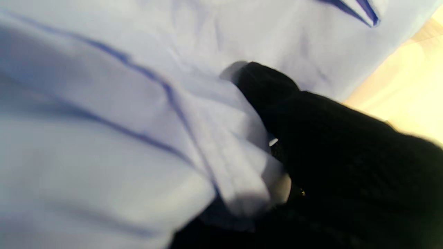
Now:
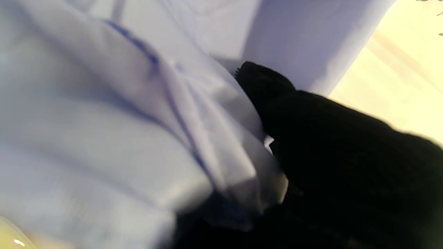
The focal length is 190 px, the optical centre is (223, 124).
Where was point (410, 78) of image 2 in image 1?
out of view
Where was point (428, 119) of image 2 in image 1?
out of view
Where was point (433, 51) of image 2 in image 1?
out of view
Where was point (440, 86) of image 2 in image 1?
out of view
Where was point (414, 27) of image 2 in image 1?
out of view
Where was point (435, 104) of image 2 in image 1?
out of view
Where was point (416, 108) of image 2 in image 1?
out of view
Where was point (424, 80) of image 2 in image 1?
out of view
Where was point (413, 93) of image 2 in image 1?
out of view
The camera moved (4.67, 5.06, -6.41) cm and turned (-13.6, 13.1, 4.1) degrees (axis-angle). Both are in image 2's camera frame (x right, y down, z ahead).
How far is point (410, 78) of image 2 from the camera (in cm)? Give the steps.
In image 1: out of view, so can't triangulate
Depth ≈ 46.5 cm
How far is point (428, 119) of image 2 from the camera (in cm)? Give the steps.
In image 1: out of view, so can't triangulate
Depth ≈ 43.8 cm
